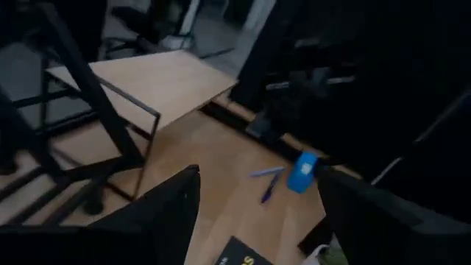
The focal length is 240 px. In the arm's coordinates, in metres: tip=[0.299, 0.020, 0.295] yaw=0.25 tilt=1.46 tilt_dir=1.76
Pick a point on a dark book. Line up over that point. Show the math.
Dark book: at (238, 254)
Spot straight below the gripper: below the image
Error right in the image ≈ 0.120 m
Error up in the image ≈ 0.171 m
Image right, in the arm's axes = (cos(yaw), sin(yaw)) = (cos(0.25), sin(0.25)) = (0.969, 0.247)
Image up, in the arm's axes = (-sin(yaw), cos(yaw)) = (-0.247, 0.969)
Move = error right × image right + error up × image up = 0.120 × (0.969, 0.247) + 0.171 × (-0.247, 0.969) = (0.074, 0.195) m
Goal = tip + move = (0.299, 0.020) + (0.074, 0.195) = (0.373, 0.215) m
Distance to move = √(0.074² + 0.195²) = 0.209 m
Lined up to begin with (within 0.02 m)? 0.209 ≥ 0.02, so no
